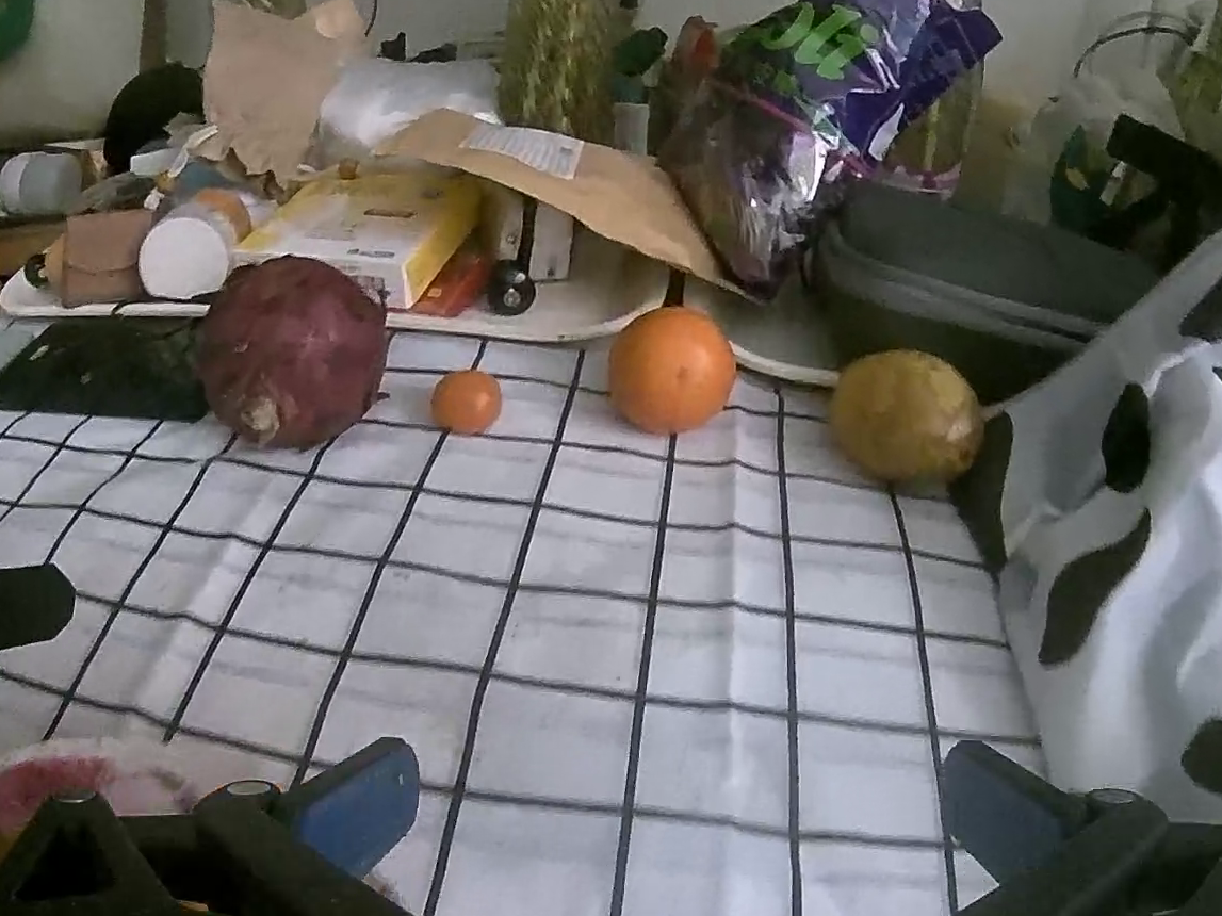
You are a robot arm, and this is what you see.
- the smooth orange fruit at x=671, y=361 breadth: 52 mm
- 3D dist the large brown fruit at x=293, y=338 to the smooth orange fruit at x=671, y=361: 144 mm
